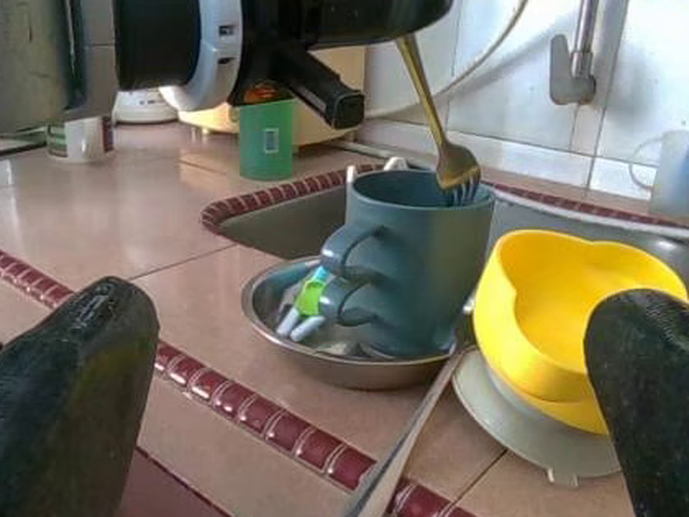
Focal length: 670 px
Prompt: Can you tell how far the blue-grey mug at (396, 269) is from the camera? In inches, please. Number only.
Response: 13.4

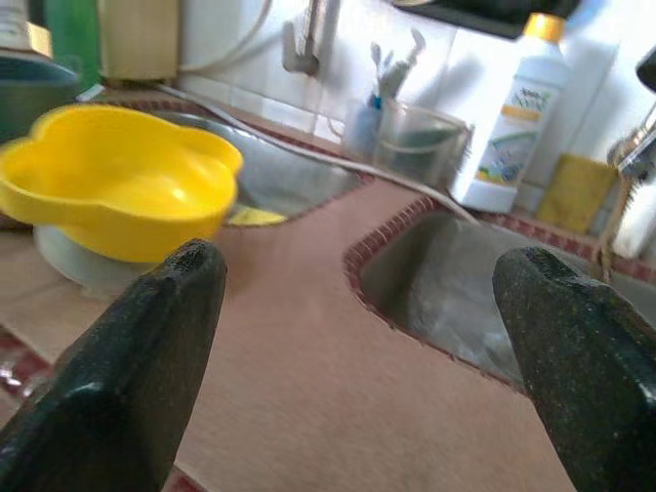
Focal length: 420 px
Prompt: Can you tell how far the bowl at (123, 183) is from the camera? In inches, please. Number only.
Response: 10.6

